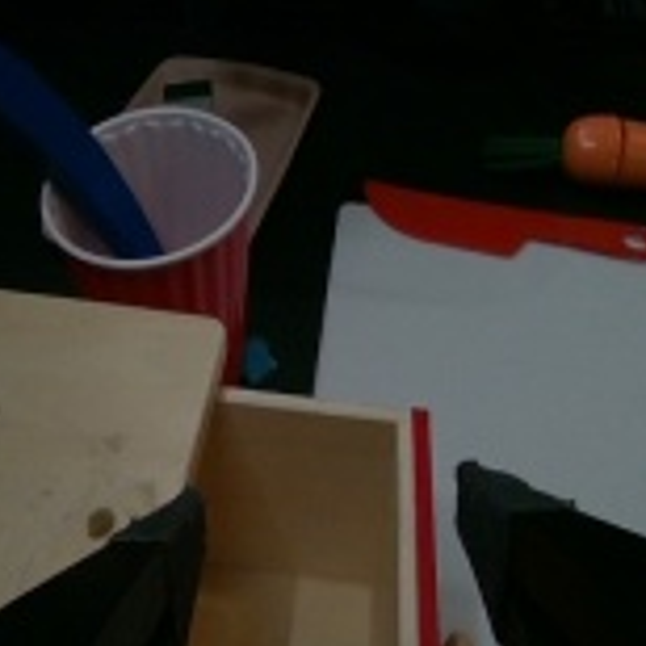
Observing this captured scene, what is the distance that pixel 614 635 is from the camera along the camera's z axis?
0.085 meters

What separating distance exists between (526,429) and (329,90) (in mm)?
292

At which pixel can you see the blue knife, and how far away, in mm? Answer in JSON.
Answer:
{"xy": [18, 102], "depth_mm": 259}

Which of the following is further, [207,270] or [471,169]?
[471,169]

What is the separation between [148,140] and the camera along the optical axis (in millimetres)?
318

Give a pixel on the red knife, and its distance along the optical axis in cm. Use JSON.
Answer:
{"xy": [501, 228], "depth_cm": 42.4}

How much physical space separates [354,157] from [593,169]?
0.162 meters

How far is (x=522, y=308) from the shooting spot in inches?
15.06

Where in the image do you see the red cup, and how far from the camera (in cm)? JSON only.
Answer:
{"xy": [144, 178], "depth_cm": 32.4}

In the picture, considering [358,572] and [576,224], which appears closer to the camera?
[358,572]

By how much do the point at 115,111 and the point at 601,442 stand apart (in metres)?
0.403

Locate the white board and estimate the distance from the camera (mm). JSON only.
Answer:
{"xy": [564, 362], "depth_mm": 357}

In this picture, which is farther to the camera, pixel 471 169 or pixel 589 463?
pixel 471 169

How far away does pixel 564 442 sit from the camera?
325 mm

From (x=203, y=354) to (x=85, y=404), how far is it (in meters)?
0.041

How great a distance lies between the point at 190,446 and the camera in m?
0.198

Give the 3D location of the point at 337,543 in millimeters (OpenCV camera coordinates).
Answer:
(6, 67, 258)

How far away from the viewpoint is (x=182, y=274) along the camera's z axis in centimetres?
25.9

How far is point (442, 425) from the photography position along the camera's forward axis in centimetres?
33.1

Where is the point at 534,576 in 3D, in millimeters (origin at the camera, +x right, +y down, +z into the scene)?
(36, 32, 108)

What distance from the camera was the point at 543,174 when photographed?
463mm

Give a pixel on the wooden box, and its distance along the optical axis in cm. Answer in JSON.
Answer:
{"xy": [2, 446], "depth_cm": 19.7}
